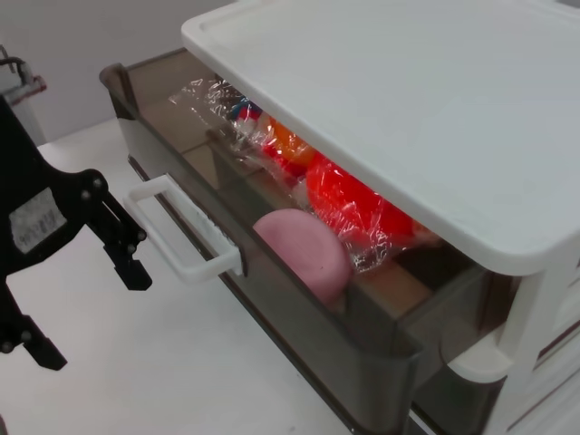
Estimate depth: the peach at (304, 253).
Roughly 34.6 cm.
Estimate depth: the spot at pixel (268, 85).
Roughly 38.1 cm.
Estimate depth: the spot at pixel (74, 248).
Roughly 69.3 cm.
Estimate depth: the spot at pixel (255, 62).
Roughly 40.8 cm.
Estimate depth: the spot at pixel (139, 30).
Roughly 87.2 cm.
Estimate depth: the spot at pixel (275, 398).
Roughly 52.3 cm.
